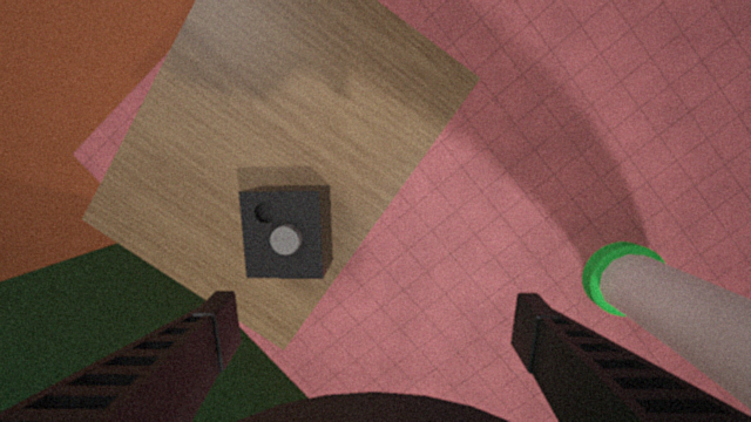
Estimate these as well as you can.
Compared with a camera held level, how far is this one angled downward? 79°
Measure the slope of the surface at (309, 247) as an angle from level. 0°
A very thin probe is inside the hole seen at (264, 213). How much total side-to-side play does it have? 23 millimetres
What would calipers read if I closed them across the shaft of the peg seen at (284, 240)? 30 millimetres
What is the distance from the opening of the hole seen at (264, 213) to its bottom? 11 millimetres
